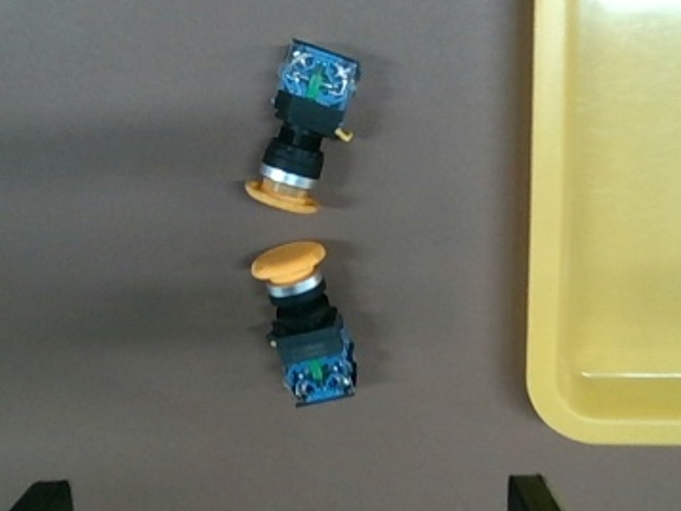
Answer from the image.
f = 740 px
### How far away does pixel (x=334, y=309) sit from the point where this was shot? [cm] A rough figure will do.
39 centimetres.

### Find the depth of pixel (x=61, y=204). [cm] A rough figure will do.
40 centimetres.

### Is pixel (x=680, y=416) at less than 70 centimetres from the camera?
Yes.

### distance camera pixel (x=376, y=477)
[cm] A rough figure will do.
42 centimetres.

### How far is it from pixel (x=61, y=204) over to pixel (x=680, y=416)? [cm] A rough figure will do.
34 centimetres.

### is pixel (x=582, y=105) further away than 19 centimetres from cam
Yes.

